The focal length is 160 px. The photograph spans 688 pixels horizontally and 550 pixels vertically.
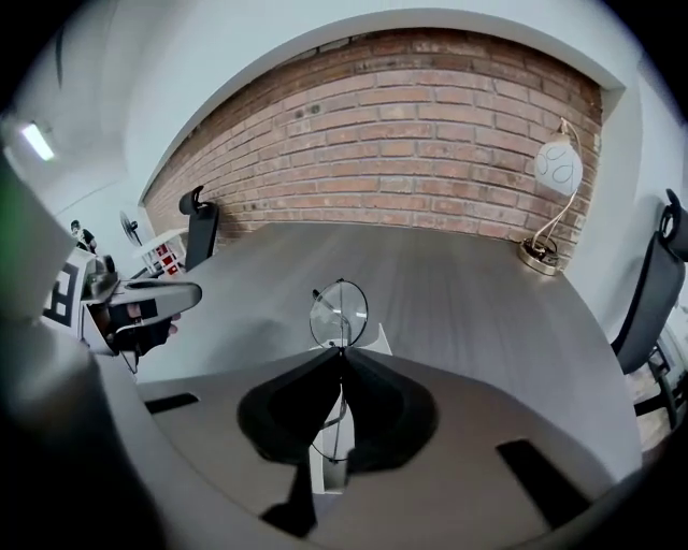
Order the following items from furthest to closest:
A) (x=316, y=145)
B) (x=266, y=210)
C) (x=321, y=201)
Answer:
(x=266, y=210), (x=321, y=201), (x=316, y=145)

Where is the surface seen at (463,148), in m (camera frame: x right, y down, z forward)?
(0.350, -0.369, 0.343)

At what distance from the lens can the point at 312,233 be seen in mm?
573

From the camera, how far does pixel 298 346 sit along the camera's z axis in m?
0.219

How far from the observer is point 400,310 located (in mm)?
257

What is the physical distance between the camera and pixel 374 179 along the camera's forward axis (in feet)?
1.661

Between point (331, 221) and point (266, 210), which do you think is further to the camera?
point (266, 210)

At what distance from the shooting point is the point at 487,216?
0.418m

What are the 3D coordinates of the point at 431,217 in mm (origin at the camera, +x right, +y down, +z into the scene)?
(297, -193, 503)

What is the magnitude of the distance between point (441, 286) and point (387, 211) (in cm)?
36.4

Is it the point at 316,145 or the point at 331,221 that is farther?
the point at 331,221

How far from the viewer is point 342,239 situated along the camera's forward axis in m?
0.507

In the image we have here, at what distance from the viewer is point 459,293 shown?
27.1cm

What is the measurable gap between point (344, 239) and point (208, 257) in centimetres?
80.8

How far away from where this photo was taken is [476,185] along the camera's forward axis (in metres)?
0.385

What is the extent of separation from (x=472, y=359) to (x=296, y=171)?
2.533ft

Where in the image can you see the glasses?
(338, 313)

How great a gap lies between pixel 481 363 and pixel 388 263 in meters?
0.266
